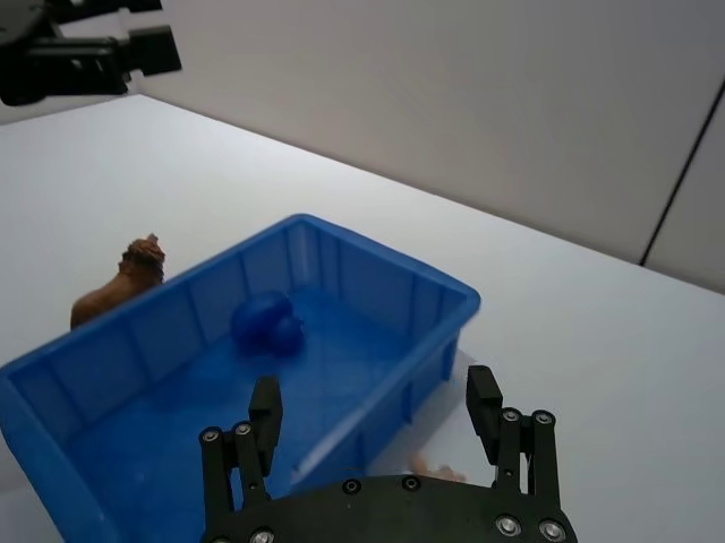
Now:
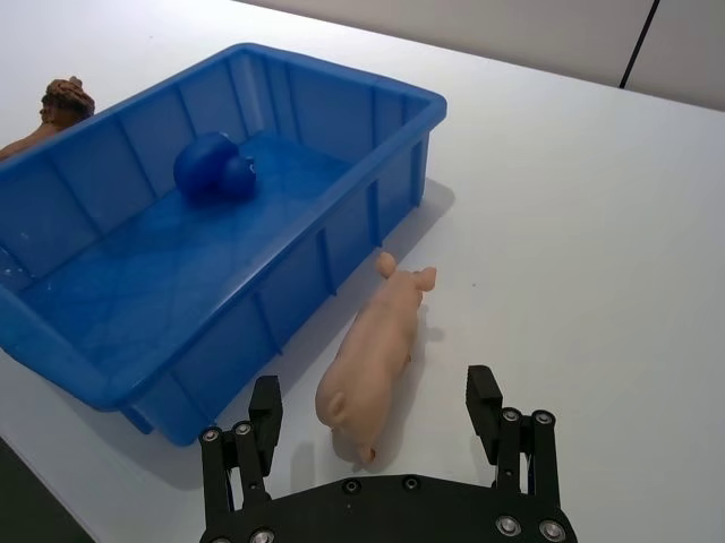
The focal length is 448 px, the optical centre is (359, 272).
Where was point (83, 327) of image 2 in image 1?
[127, 483]
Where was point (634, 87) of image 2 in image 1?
[654, 266]
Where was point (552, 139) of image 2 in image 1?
[576, 316]
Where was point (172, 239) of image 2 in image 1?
[217, 392]
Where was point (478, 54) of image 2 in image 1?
[508, 217]
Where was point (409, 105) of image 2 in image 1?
[446, 294]
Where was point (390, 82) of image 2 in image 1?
[429, 270]
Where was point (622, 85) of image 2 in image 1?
[642, 263]
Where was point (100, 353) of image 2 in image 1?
[140, 515]
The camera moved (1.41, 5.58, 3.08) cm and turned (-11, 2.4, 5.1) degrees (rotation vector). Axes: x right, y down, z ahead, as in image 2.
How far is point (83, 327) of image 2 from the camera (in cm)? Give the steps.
Same point in image 1: (127, 483)
Lens distortion: small
With the camera's turn undone = (127, 483) rotated by (11, -2.4, -5.1) degrees = (136, 408)
Parallax in y = 408 - 327 = 81 px
Pixels from centre = 408 - 272 = 136 px
Depth = (focal length · move down - pixels from centre · move ahead) / parallax = (448 · 5.58 - 136 · 3.08) / 81 = (2499.84 - 418.88) / 81 = 2080.96 / 81 = 25.7 cm
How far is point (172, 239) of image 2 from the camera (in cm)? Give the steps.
Same point in image 1: (217, 392)
Lens distortion: small
With the camera's turn undone = (217, 392) rotated by (11, -2.4, -5.1) degrees = (209, 317)
Parallax in y = 317 - 239 = 78 px
Pixels from centre = 317 - 272 = 45 px
Depth = (focal length · move down - pixels from centre · move ahead) / parallax = (448 · 5.58 - 45 · 3.08) / 78 = (2499.84 - 138.6) / 78 = 2361.24 / 78 = 30.3 cm
